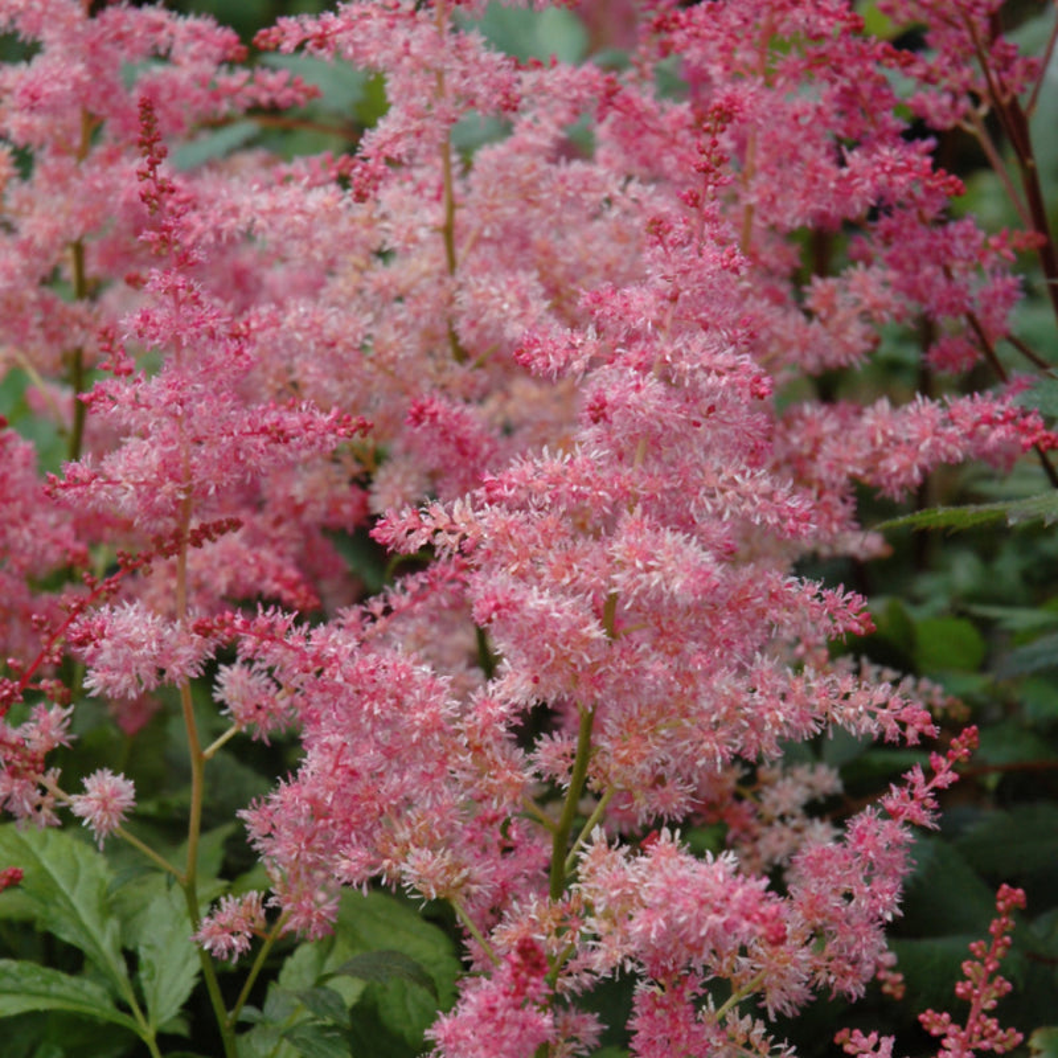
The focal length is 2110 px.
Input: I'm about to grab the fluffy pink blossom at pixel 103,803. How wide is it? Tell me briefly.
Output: Close to 18 mm.
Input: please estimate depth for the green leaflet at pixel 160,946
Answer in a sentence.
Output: I'd say 705 mm.
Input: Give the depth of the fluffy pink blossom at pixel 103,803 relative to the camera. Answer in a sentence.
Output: Its depth is about 615 mm.
